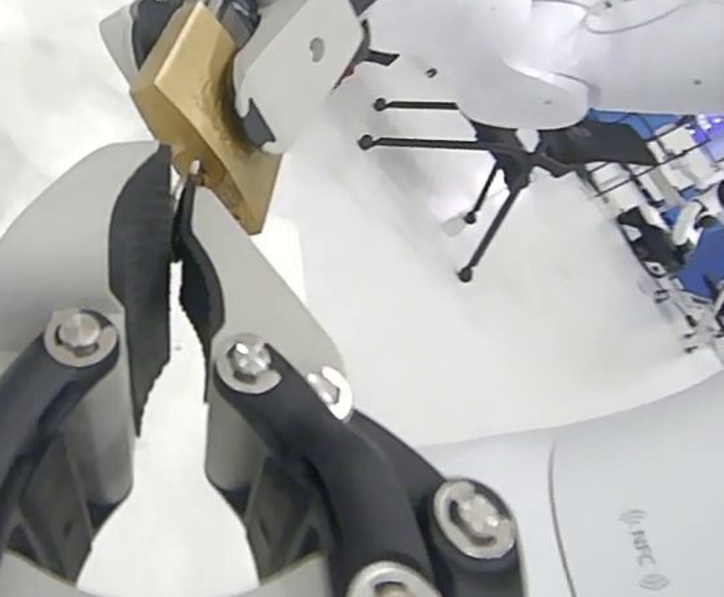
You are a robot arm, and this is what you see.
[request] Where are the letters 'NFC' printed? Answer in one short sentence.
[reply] The letters are on the pale, smooth surface at the lower right.
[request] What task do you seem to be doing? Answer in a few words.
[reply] Using a key on a padlock.
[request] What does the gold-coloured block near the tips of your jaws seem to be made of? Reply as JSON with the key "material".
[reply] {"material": "metal"}
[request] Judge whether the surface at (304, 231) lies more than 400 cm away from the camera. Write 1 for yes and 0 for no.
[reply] 0
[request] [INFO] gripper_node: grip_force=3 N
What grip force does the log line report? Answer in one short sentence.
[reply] The reported grip force is 3 N.
